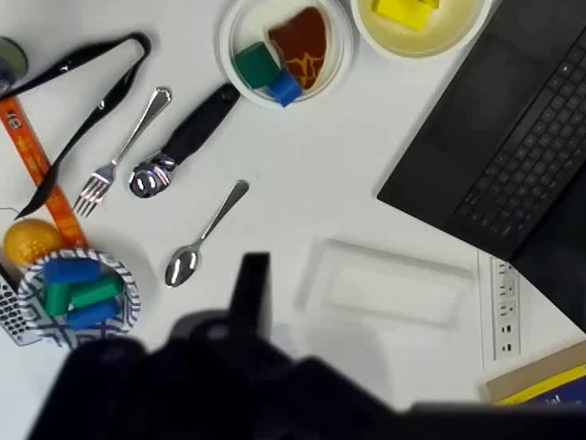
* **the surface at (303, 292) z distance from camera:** 0.828 metres.
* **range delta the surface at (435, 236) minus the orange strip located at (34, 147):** 0.105 metres.
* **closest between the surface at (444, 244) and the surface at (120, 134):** The surface at (120, 134).
